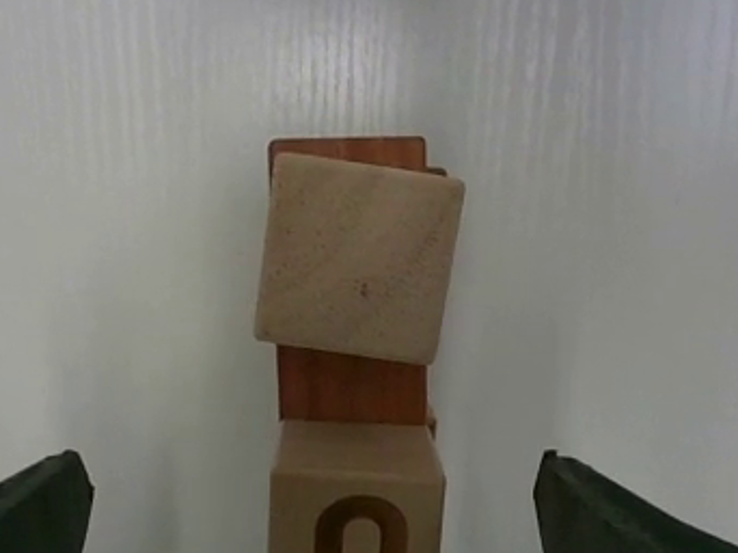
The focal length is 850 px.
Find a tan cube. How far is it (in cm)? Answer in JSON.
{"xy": [354, 487], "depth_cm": 14.0}
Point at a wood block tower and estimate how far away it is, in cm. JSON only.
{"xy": [361, 217], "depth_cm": 13.0}
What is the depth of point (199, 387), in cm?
24.2
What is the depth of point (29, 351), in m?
0.239
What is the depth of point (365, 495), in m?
0.140
